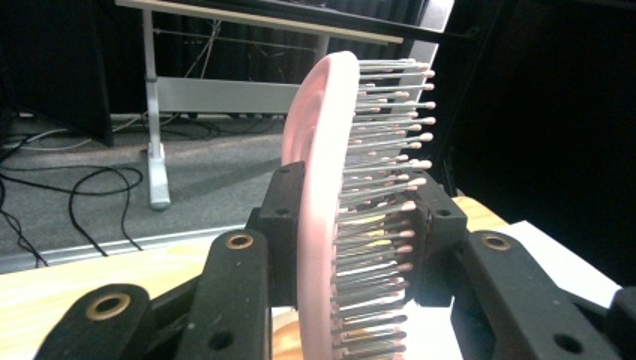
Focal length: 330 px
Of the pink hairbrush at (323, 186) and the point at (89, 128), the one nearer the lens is the pink hairbrush at (323, 186).
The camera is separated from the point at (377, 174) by 0.10 m.
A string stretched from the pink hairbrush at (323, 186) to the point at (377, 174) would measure 0.03 m.
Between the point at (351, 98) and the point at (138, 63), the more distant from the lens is the point at (138, 63).
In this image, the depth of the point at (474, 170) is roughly 1.36 m.
